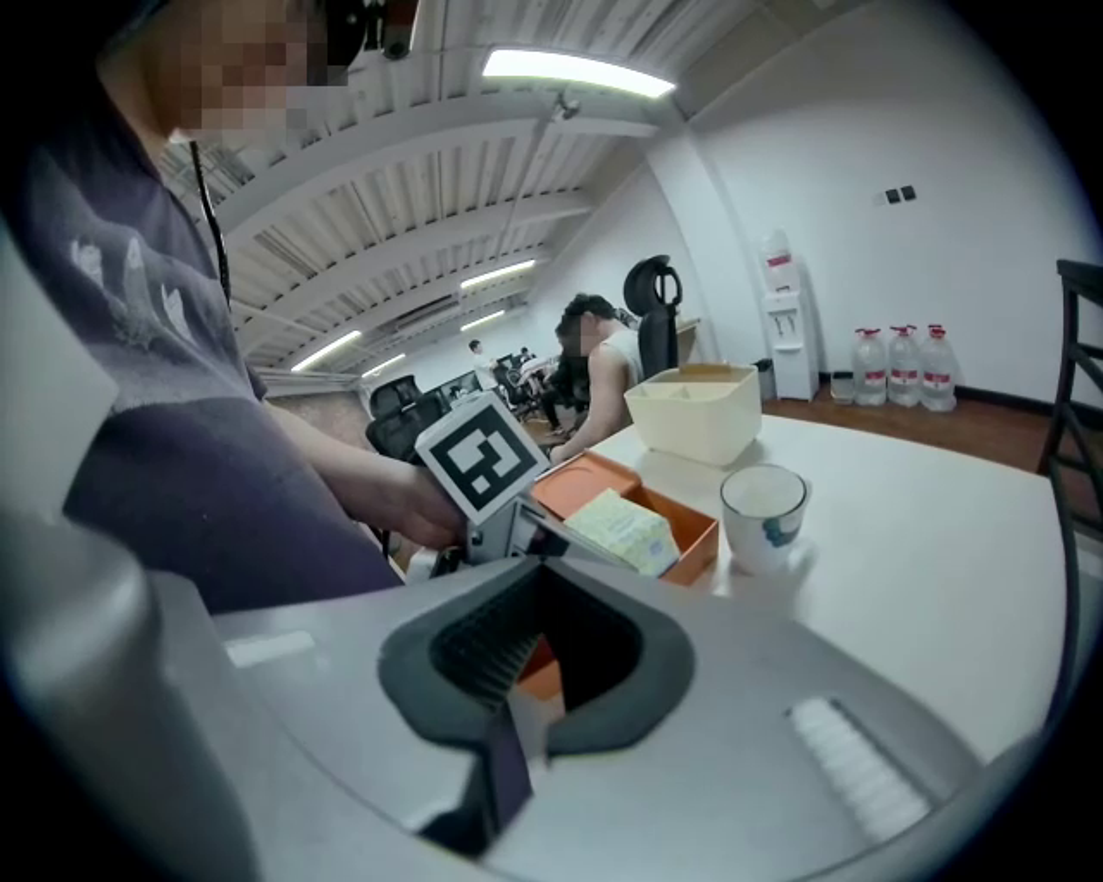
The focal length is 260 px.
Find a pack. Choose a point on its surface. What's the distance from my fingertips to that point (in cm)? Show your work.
Where the fingertips would meet: at (535, 558), depth ≈ 10.7 cm
Pack: at (623, 526), depth ≈ 21.2 cm
Ahead = object depth - fingertip depth = 21.2 - 10.7 = 10.5 cm
Right of the fingertips ≈ 6.8 cm
Down from the fingertips ≈ 2.4 cm
Distance = √(ahead² + right² + down²) = √(10.5² + 6.8² + 2.4²) = 12.7 cm
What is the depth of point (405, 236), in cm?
257.7
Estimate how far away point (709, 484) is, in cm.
35.9
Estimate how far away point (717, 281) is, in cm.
208.3
